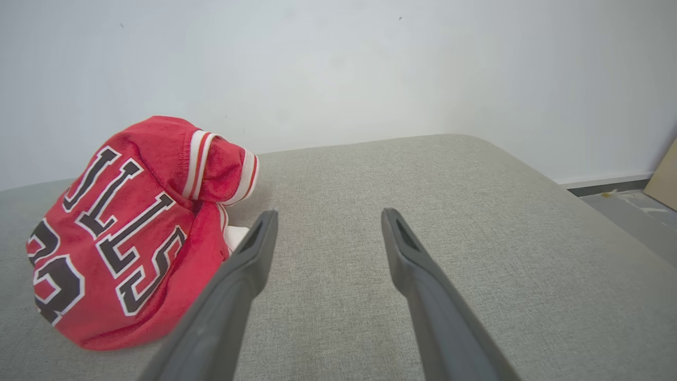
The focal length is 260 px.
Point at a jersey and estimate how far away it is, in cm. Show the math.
Position in the image: (132, 232)
Edges: (61, 332), (215, 134)
Size in the image = √((215 − 61)² + (332 − 134)²) = 251 px
Real size ≈ 19.6 cm
Distance = focal length × real size / size in the image = 260 × 19.6 / 251 = 20.3 cm
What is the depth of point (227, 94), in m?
0.584
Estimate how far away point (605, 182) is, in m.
0.818
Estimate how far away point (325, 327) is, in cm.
19.8
